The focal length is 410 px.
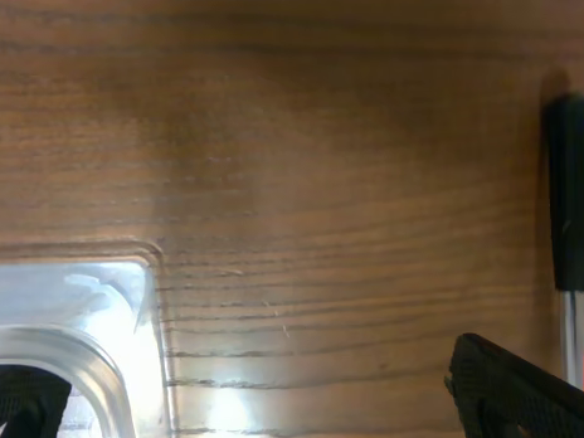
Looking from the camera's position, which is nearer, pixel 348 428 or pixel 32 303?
pixel 32 303

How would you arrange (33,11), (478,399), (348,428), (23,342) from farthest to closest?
(348,428) > (23,342) > (33,11) > (478,399)

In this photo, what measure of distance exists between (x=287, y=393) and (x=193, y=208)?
0.10m

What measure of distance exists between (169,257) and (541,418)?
0.458 ft

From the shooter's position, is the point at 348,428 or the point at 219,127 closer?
the point at 219,127

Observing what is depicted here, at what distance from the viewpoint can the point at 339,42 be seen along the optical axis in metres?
0.17

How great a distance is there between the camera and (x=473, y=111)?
0.596 ft

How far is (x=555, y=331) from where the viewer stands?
207 mm

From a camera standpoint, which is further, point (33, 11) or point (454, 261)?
point (454, 261)

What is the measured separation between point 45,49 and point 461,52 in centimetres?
16.9

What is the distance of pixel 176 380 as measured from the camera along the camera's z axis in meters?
0.18

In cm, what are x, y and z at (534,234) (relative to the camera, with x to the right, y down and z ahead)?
(11.1, 0.7, 19.6)

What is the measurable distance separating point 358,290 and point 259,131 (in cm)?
8.3

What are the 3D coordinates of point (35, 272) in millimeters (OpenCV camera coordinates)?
(-109, 23, 164)

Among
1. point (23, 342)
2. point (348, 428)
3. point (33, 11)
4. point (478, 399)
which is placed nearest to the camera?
point (478, 399)

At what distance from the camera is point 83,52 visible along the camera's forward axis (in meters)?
0.15

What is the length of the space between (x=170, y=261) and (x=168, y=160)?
4.3cm

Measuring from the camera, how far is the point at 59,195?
0.16 m

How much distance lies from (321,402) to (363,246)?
0.255ft

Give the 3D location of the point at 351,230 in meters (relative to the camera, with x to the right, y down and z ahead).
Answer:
(0.026, 0.005, 0.183)

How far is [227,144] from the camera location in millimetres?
168

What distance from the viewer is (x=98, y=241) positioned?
16.6 cm

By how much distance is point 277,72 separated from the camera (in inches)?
6.54
